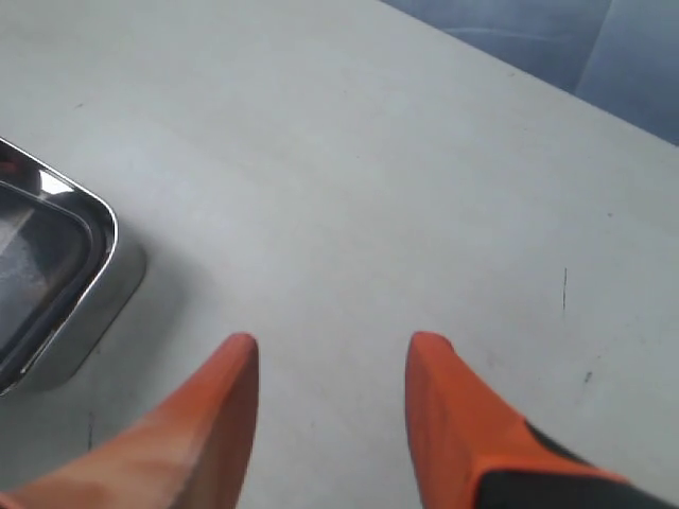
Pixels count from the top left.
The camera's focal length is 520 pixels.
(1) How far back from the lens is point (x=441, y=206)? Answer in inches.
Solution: roughly 15.8 inches
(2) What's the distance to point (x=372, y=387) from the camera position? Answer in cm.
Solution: roughly 35.8 centimeters
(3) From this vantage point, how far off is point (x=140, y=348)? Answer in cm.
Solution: roughly 38.8 centimeters
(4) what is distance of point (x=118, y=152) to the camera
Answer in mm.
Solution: roughly 468 millimeters
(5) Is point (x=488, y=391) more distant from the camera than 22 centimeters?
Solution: nope
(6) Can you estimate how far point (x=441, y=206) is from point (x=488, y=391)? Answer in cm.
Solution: roughly 31.9 centimeters
